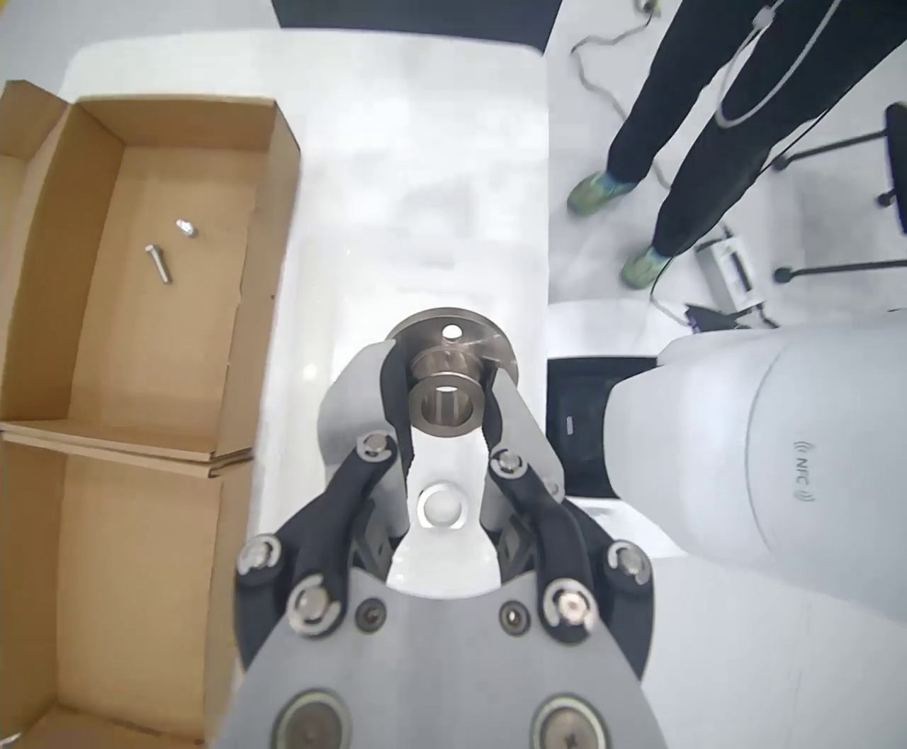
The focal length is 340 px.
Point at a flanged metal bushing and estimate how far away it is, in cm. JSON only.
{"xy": [451, 350], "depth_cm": 12.3}
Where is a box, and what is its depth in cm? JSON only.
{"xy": [117, 550], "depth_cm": 31.5}
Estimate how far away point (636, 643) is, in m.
0.060
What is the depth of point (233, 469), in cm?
28.6
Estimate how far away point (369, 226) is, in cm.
35.6
